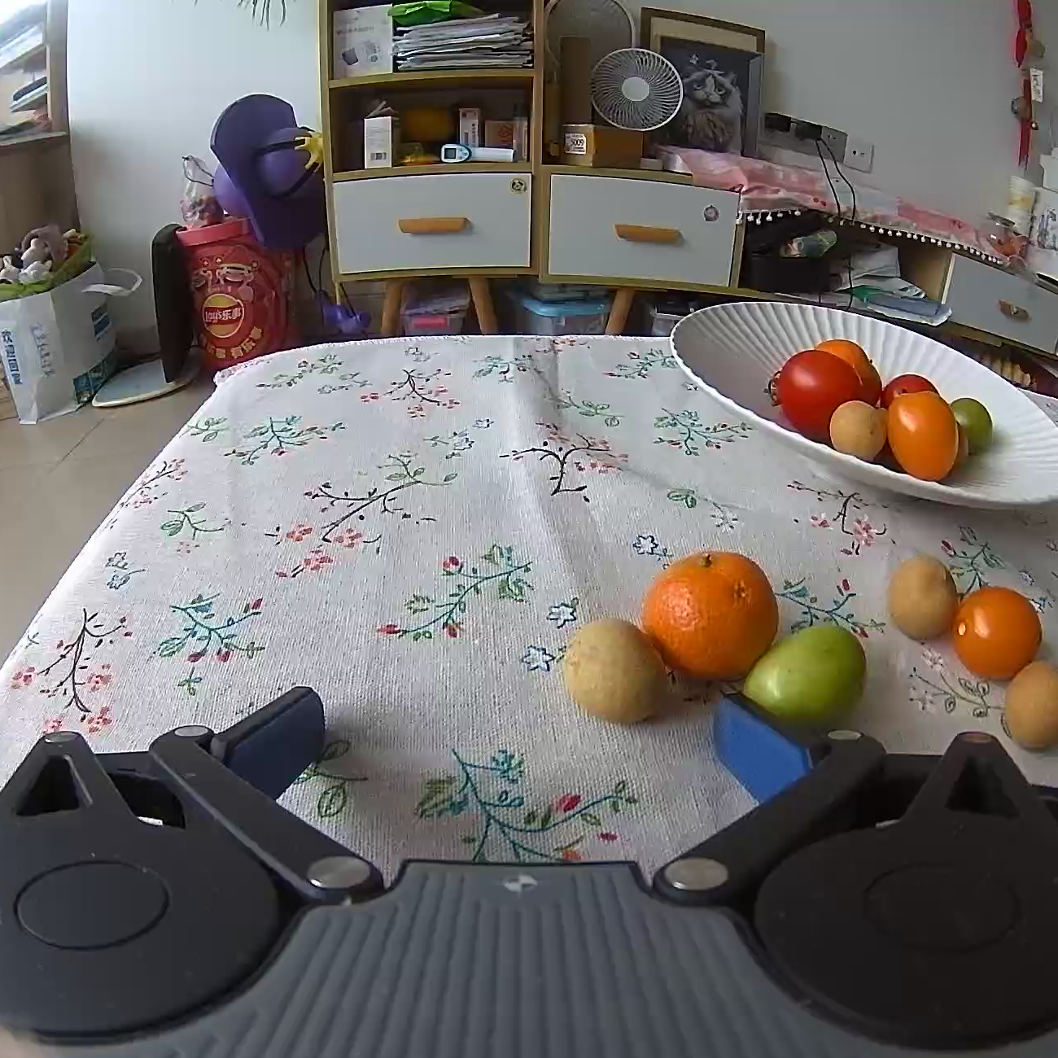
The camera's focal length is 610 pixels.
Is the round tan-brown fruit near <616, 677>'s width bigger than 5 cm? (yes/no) no
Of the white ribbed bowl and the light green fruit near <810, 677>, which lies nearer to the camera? light green fruit
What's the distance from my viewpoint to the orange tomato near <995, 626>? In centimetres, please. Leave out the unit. 14.6
